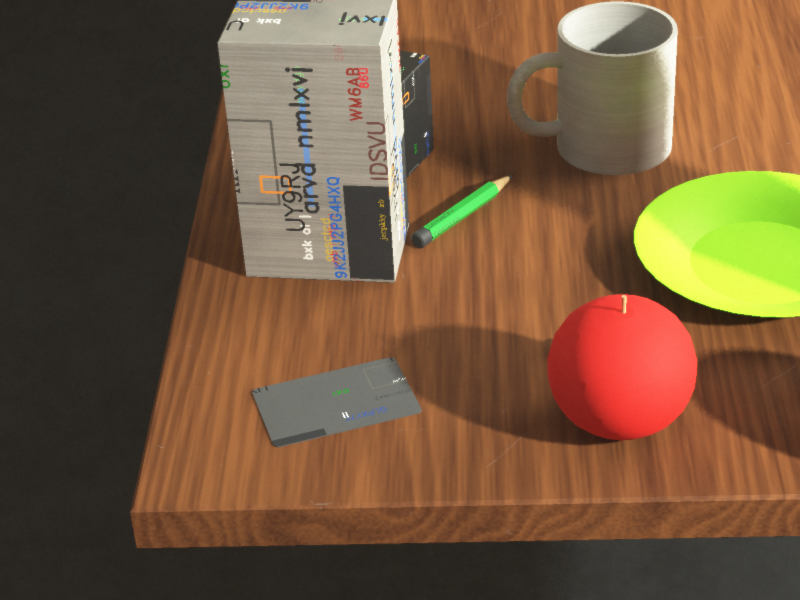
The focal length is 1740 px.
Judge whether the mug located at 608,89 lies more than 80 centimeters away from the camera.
yes
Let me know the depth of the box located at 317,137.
102.4 centimeters
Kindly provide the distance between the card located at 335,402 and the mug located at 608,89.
29.7 centimeters
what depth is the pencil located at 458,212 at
112.4 centimeters
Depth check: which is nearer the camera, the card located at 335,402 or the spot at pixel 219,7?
the card located at 335,402
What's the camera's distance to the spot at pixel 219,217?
115.0 centimeters
